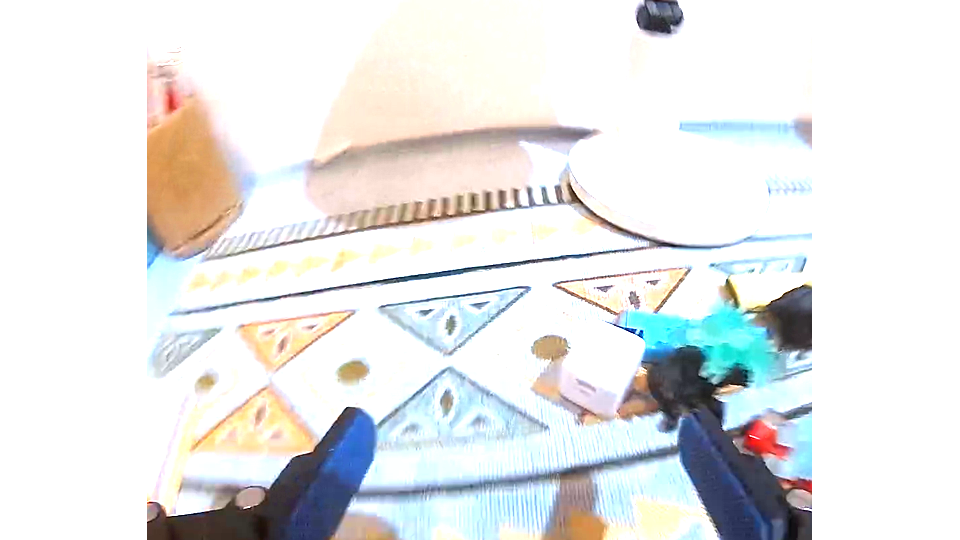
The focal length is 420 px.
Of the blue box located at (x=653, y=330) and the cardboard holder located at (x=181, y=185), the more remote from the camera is the cardboard holder.
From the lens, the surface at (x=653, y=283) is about 8.7 in away.
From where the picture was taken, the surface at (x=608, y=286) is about 8.8 in away.
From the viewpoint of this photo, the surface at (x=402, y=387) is 7.4 in away.
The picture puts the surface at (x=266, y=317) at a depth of 9.3 in.
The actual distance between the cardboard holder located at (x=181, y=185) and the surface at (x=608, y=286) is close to 13.5 in.
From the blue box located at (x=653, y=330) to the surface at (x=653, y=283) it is 1.9 in.
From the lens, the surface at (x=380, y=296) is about 9.4 in away.
